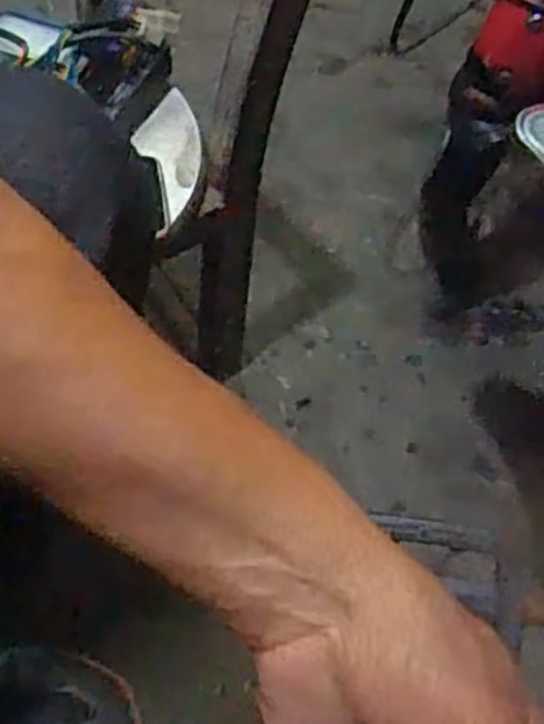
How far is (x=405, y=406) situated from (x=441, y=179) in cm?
27.5

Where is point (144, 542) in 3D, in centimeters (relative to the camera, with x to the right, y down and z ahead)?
(-4.0, 5.5, 27.3)

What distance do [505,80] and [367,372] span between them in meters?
0.278

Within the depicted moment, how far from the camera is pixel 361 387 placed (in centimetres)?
72.6

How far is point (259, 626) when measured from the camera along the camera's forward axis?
0.280 m

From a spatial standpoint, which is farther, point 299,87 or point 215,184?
point 299,87

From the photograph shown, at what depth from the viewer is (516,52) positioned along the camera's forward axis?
1.817ft

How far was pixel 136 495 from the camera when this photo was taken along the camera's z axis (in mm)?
266

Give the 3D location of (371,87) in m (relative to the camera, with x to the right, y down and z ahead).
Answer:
(0.120, -0.328, 0.979)

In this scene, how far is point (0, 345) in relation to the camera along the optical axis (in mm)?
242

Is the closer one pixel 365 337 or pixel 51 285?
pixel 51 285

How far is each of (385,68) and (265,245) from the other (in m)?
0.316

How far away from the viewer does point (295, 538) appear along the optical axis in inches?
10.76

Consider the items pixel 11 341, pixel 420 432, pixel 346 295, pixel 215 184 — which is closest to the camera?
pixel 11 341

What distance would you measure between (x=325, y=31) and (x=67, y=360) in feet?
3.133

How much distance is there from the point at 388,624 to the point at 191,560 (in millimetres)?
62

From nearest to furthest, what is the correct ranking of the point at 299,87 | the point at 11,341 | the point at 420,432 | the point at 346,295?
the point at 11,341 → the point at 420,432 → the point at 346,295 → the point at 299,87

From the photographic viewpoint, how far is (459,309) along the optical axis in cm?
79.8

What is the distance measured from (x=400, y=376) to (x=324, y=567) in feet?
1.565

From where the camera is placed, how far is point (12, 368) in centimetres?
24.4

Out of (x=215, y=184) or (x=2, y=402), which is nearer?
(x=2, y=402)

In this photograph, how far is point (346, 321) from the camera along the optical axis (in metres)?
0.791

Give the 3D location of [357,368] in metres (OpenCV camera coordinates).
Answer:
(0.073, 0.004, 0.744)
